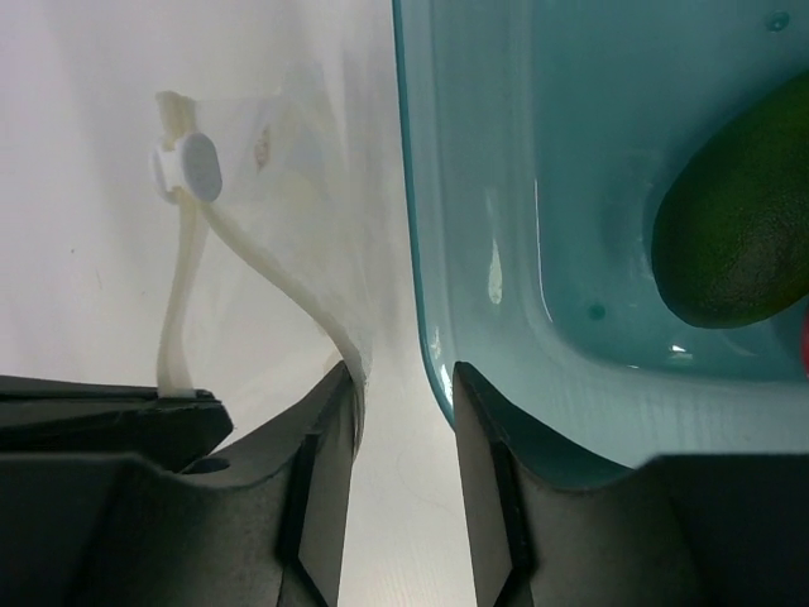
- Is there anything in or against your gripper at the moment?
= Your jaws are open, with the edge of a translucent plastic bag against the left one.
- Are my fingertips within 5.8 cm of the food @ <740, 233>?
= no
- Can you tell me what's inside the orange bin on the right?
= The bin on the right is teal rather than orange, and it has a dark green, rounded item in it with a bit of something red at the edge of view.
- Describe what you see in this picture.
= Your open black gripper is over a white surface by a translucent plastic bag with a white slider, with another black gripper-like part at the left and a teal bin holding a dark green, rounded item on the right.
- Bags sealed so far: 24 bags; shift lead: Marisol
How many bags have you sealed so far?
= You have sealed 24 bags so far.
